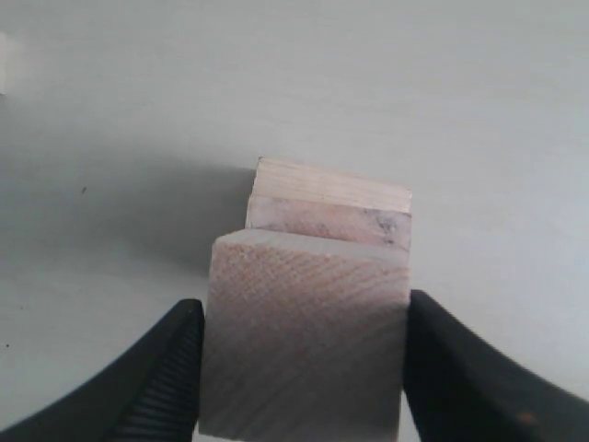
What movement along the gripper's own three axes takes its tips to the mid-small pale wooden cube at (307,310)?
Shift 0.1 inches to the right, 0.5 inches up and 0.4 inches back.
